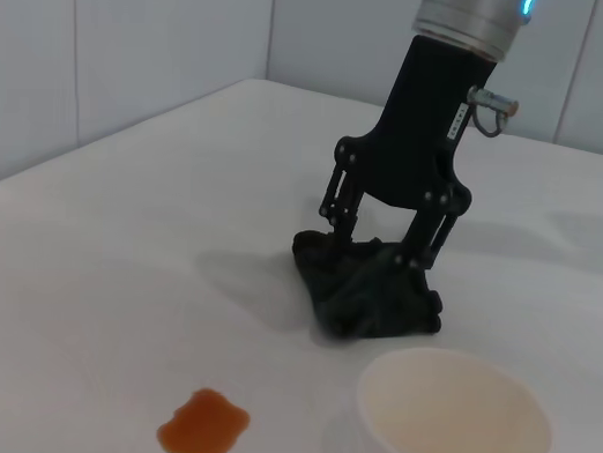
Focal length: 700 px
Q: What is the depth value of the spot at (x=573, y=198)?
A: 70.6 cm.
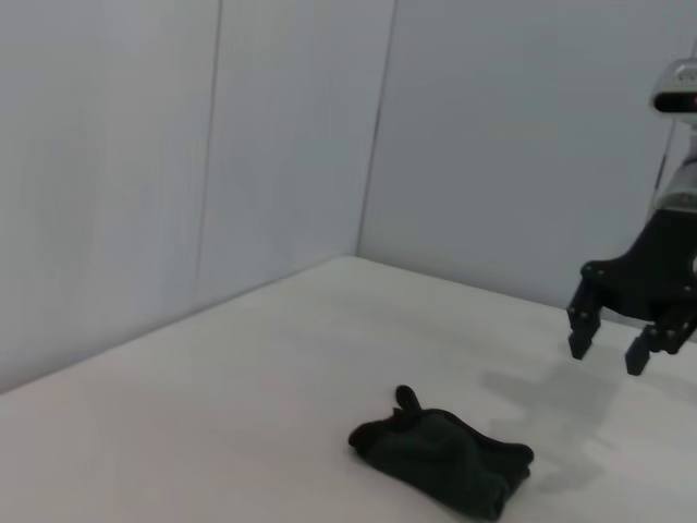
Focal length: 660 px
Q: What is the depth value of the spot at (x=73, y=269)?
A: 54.7 cm.
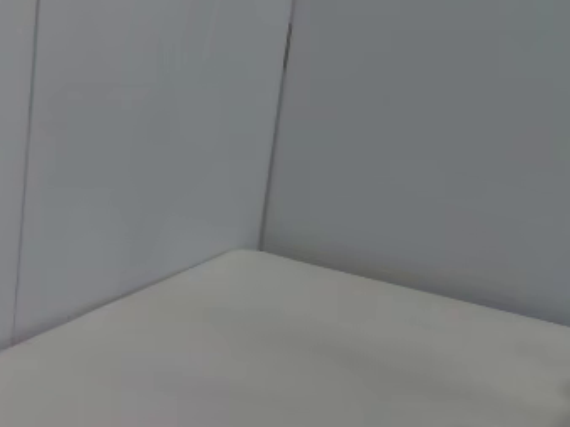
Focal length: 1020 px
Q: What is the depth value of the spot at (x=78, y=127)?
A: 71.9 cm.
